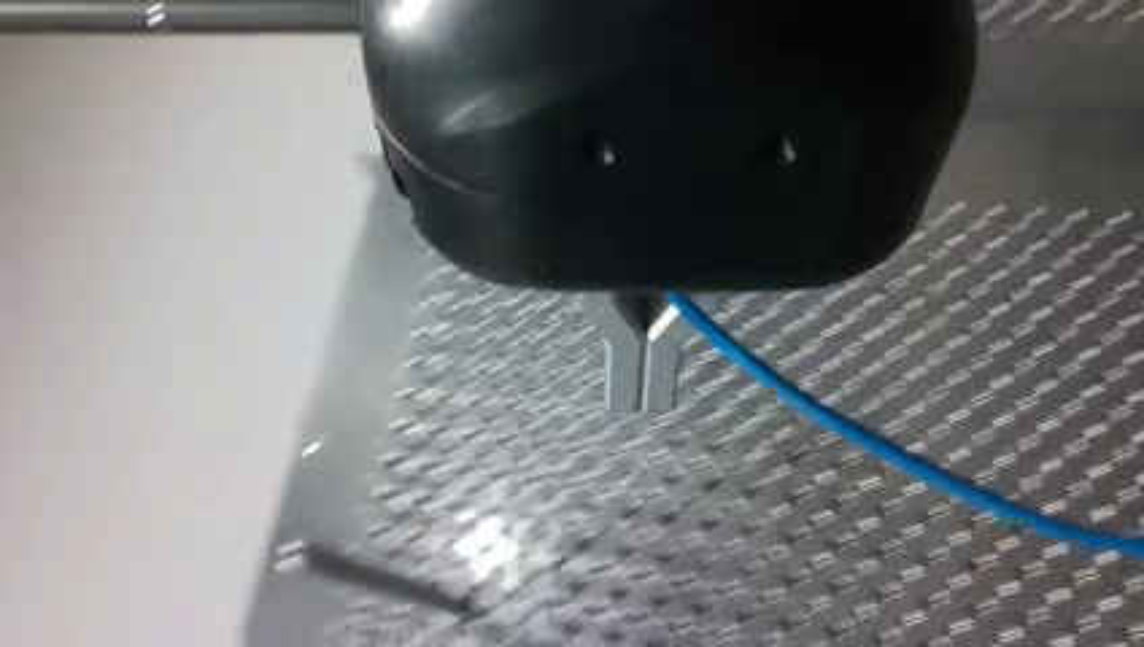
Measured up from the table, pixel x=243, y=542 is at zero centimetres.
